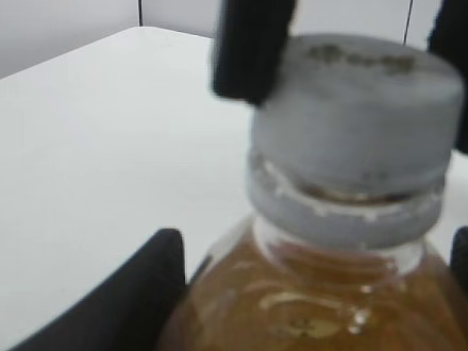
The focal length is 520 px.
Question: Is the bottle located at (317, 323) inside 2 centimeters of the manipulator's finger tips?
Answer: No

